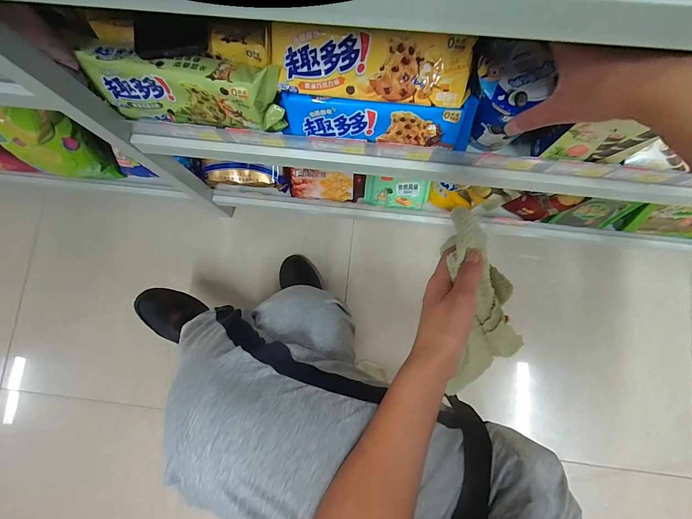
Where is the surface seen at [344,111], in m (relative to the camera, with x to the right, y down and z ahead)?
(-0.002, -0.171, 0.387)

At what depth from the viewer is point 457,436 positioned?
0.319 m

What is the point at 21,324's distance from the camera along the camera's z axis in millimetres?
889

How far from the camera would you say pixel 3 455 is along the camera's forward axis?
0.871 meters

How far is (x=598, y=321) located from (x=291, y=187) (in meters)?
0.776

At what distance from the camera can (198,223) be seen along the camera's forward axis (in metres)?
0.904

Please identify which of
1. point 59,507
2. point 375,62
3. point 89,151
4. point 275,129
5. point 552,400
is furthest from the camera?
point 59,507

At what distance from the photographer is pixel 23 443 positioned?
2.768 ft

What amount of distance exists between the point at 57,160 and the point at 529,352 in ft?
3.508

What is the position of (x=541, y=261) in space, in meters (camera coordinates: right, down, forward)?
(0.463, 0.005, 0.790)

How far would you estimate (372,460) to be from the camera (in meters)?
0.234

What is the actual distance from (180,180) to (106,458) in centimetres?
83.0

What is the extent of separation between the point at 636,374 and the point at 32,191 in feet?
5.125

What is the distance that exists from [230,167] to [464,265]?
0.539 metres

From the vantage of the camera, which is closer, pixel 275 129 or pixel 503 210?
pixel 275 129

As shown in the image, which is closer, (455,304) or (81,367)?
(455,304)

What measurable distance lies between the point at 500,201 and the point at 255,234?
22.60 inches

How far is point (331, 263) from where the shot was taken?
843mm

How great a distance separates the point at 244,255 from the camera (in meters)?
0.855

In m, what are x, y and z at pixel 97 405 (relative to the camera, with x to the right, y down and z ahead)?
(-0.645, 0.380, 0.869)

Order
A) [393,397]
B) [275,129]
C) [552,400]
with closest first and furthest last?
[393,397], [275,129], [552,400]

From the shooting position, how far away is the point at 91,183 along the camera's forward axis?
0.720 metres

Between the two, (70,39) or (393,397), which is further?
(70,39)
